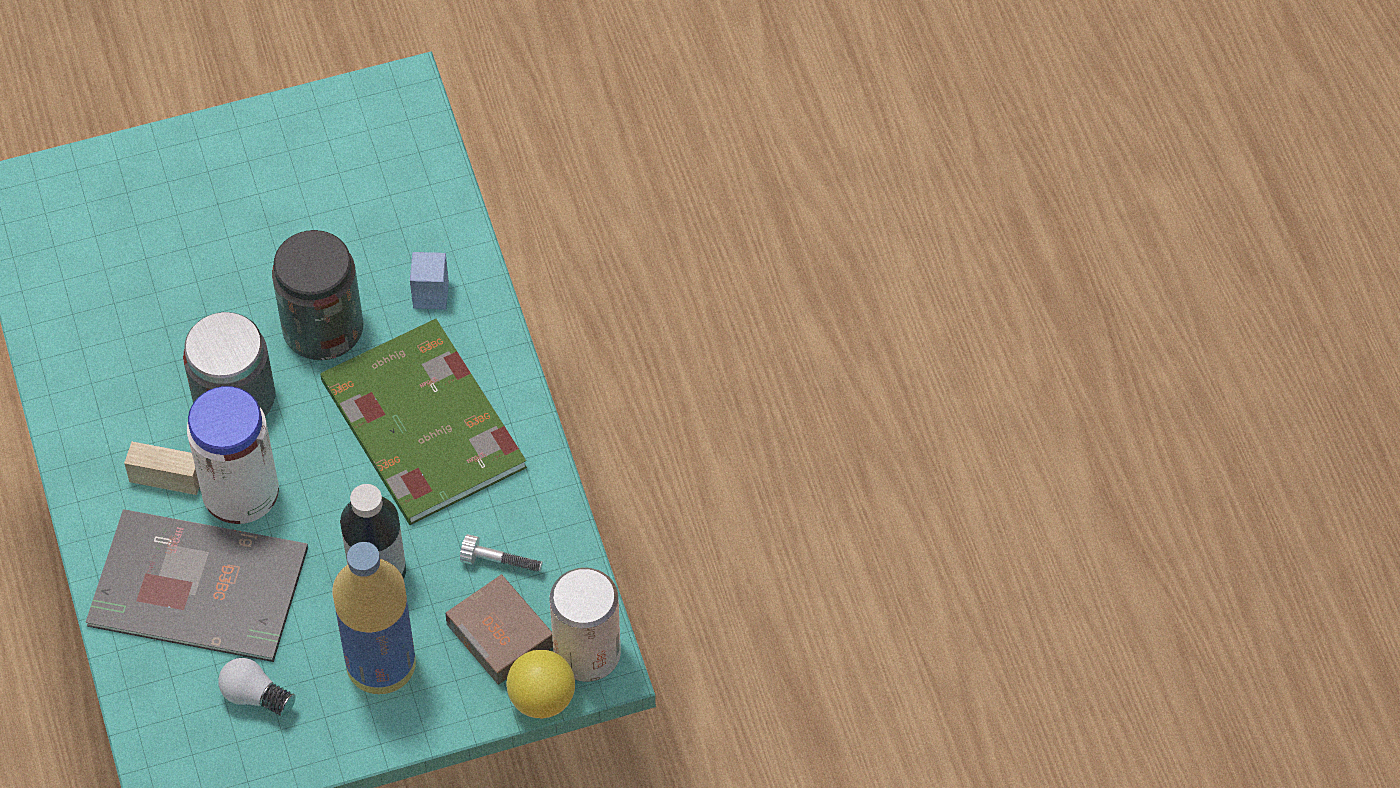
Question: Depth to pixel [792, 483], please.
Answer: About 4.46 metres.

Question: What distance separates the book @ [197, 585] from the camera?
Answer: About 3.64 metres.

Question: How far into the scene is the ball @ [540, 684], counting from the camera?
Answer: About 3.53 metres.

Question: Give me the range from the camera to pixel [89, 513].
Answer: About 3.70 metres.

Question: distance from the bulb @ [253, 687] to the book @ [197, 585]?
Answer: About 0.15 metres.

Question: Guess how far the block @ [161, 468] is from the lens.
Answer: About 3.68 metres.

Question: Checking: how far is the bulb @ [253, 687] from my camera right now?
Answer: About 3.55 metres.

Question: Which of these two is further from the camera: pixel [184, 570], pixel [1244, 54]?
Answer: Pixel [1244, 54].

